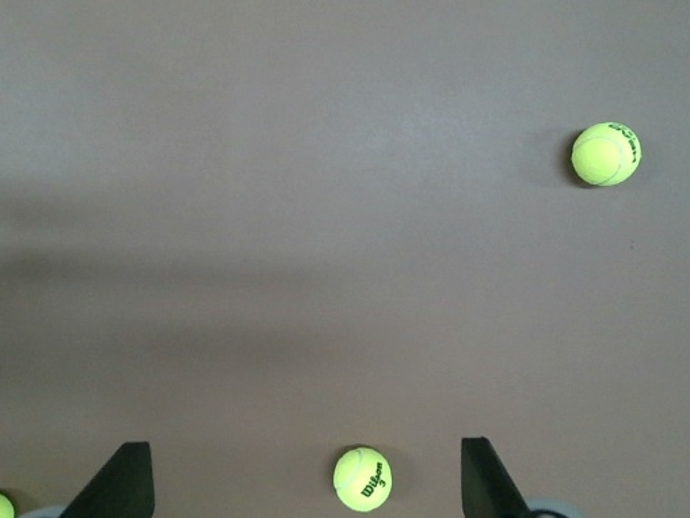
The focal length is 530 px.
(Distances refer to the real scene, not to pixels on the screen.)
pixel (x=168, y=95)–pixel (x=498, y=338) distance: 19 inches
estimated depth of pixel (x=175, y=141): 24 inches
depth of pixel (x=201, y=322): 25 inches
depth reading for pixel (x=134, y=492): 5 inches
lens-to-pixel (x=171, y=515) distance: 26 inches
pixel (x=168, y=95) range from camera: 23 inches
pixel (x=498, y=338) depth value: 24 inches
